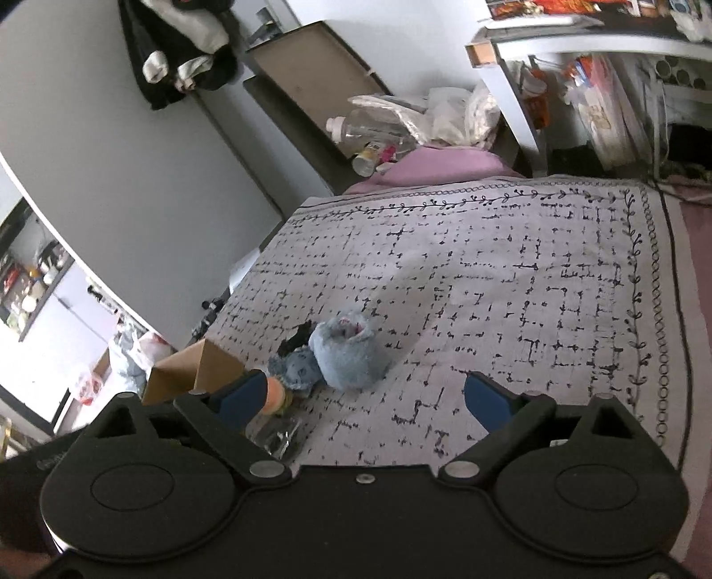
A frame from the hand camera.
- which one is more distant the box at (x=201, y=366) or the grey-blue cloth at (x=345, y=346)
= box
- How wide should I open the fingers to get around the grey-blue cloth at (x=345, y=346)? Measure in millimetres.
= 68
